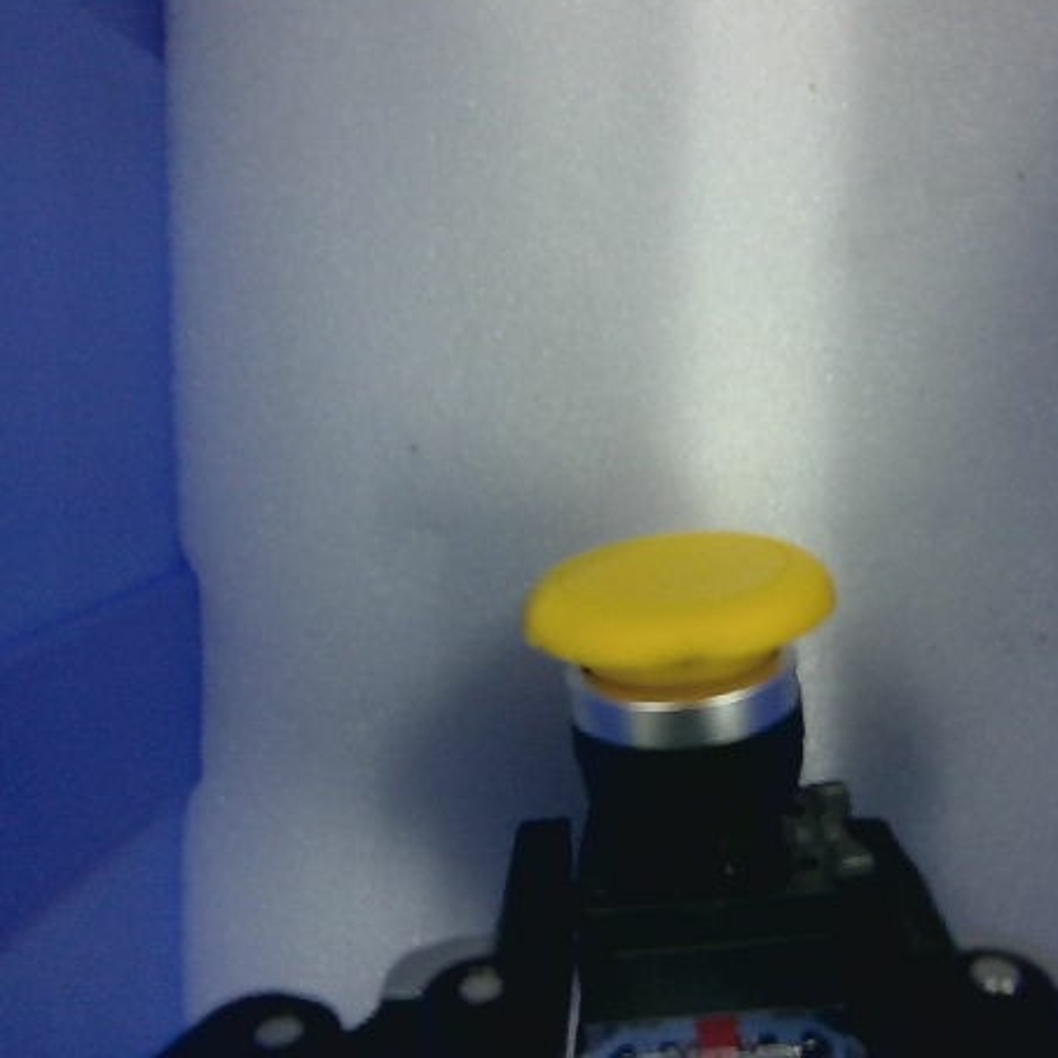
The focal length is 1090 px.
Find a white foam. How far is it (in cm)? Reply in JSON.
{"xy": [928, 260], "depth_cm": 15.7}
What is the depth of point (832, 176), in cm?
15.6
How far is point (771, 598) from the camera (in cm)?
13.5
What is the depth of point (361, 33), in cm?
15.4
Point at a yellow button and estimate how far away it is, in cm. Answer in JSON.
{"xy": [656, 612], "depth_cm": 13.2}
